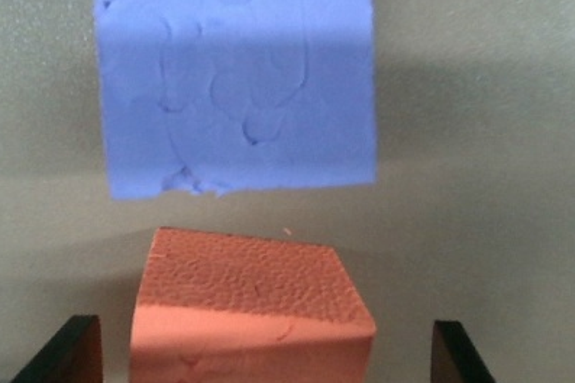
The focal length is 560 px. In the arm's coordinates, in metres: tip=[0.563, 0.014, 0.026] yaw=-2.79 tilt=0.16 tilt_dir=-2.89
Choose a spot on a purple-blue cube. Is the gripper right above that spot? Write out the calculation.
Purple-blue cube: at (233, 63)
Going straight down, the gripper lands at: (267, 352)
Error right in the picture ≈ -0.009 m
Error up in the picture ≈ 0.083 m
Picture right, in the arm's axes = (cos(yaw), sin(yaw)) = (cos(-2.79), sin(-2.79)) = (-0.939, -0.344)
Picture up, in the arm's axes = (-sin(yaw), cos(yaw)) = (0.344, -0.939)
Move = error right · picture right + error up · picture up = -0.009 · (-0.939, -0.344) + 0.083 · (0.344, -0.939) = (0.037, -0.075) m
Goal = tip + move = (0.563, 0.014) + (0.037, -0.075) = (0.600, -0.061) m
Distance to move = √(0.037² + (-0.075)²) = 0.084 m
Lined up (within 0.02 m)? 0.084 ≥ 0.02, so no
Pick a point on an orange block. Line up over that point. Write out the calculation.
Orange block: at (249, 366)
Going straight down, the gripper lands at: (267, 352)
Error right in the picture ≈ -0.007 m
Error up in the picture ≈ 0.010 m, ignoring height (the point only appears below the landing spot because of the viewpoint)
Picture right, in the arm's axes = (cos(yaw), sin(yaw)) = (cos(-2.79), sin(-2.79)) = (-0.939, -0.344)
Picture up, in the arm's axes = (-sin(yaw), cos(yaw)) = (0.344, -0.939)
Move = error right · picture right + error up · picture up = -0.007 · (-0.939, -0.344) + 0.010 · (0.344, -0.939) = (0.010, -0.007) m
Goal = tip + move = (0.563, 0.014) + (0.010, -0.007) = (0.573, 0.007) m
Distance to move = √(0.010² + (-0.007)²) = 0.012 m
Lined up to begin with (within 0.02 m)? 0.012 < 0.02, so yes
